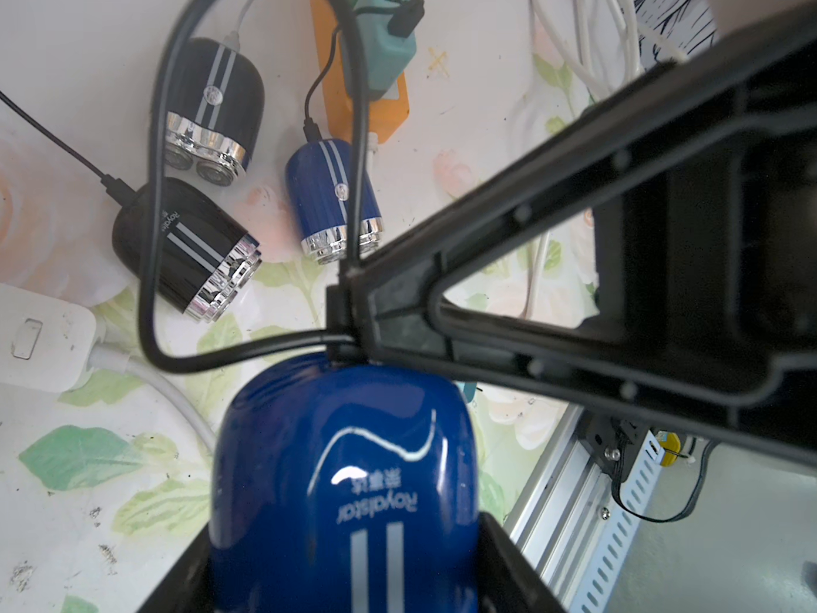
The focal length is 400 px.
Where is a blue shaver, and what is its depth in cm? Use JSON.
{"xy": [343, 523], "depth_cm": 6.8}
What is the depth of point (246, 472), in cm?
7.0
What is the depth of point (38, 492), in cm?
19.8
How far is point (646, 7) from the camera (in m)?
0.439
